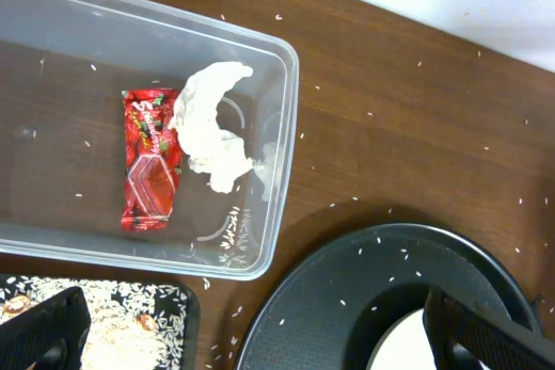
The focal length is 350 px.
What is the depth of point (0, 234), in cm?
26.6
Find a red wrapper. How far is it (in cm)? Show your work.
Location: (153, 145)
Edges: (151, 229), (153, 89)
Apparent size = √((153 − 151)² + (229 − 89)²) = 140 px
Real size ≈ 13.2 cm
Depth = focal length × real size ÷ apparent size = 350 × 13.2 ÷ 140 = 33.0 cm
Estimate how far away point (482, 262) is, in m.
0.390
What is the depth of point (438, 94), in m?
0.420
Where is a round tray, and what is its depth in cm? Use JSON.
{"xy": [359, 284], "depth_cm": 36.1}
